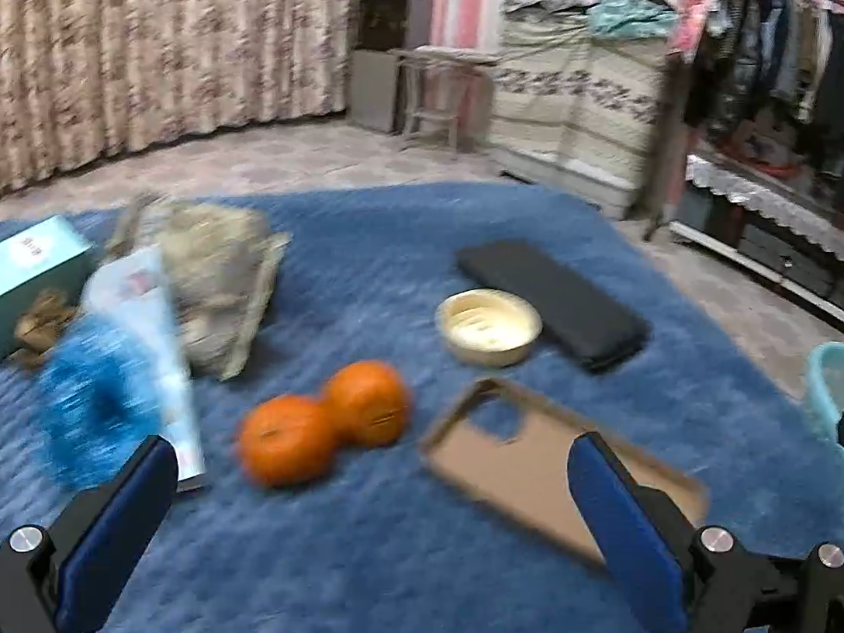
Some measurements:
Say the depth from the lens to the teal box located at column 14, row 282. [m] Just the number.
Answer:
0.243
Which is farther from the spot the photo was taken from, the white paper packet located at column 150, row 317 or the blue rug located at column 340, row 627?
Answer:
white paper packet
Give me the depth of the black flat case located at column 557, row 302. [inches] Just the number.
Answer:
12.8
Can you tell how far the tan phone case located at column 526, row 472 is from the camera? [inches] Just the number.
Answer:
8.6
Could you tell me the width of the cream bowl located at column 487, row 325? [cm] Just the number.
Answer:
6.5
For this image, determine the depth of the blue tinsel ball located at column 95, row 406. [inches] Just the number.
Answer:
7.3
